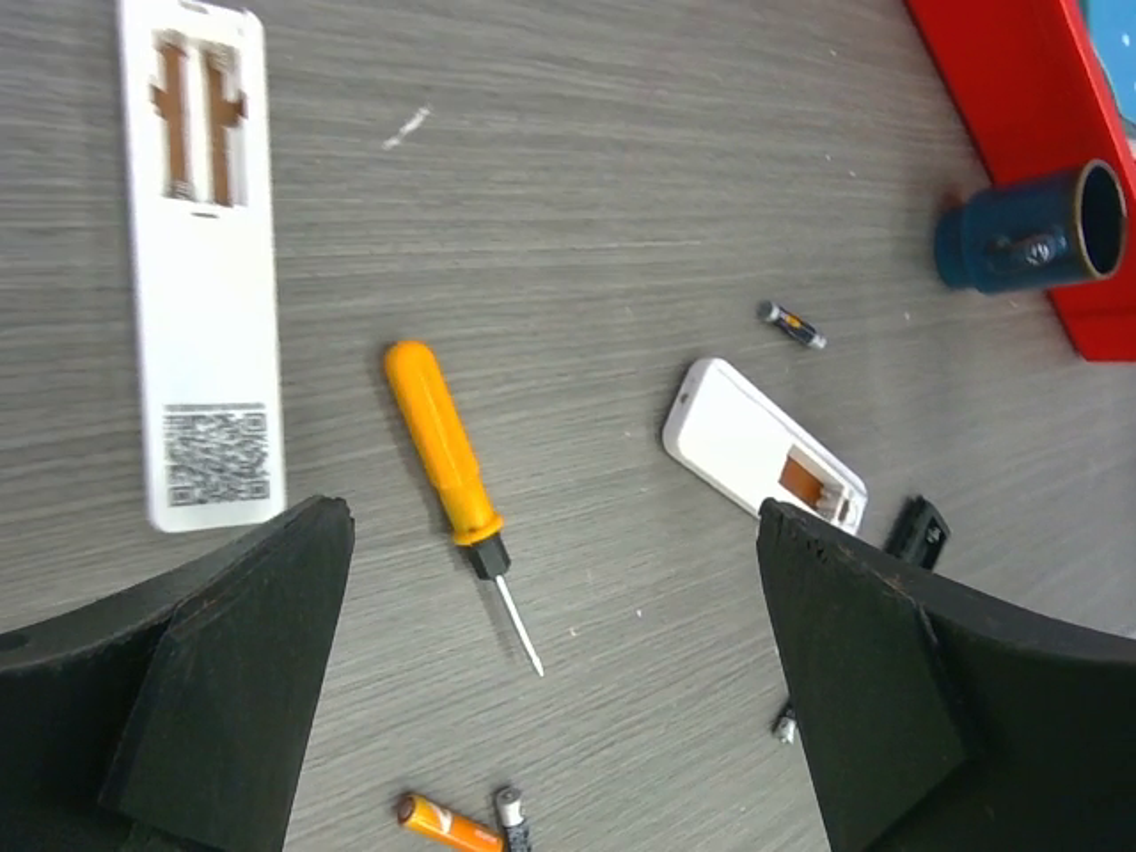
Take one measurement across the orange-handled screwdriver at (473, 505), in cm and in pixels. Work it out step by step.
Physical size ~ 1.7 cm
Edge pixels: (446, 517), (490, 499)
Size in the image = sqrt((490 - 446)**2 + (517 - 499)**2) = 48 px
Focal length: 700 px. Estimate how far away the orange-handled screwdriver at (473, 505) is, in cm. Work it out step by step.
Depth = focal length * physical size / size in the image = 700 * 1.7 / 48 = 24.8 cm
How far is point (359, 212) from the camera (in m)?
0.237
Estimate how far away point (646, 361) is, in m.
0.305
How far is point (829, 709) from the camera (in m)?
0.111
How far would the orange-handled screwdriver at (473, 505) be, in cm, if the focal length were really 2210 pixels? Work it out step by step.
Depth = focal length * physical size / size in the image = 2210 * 1.7 / 48 = 78.3 cm
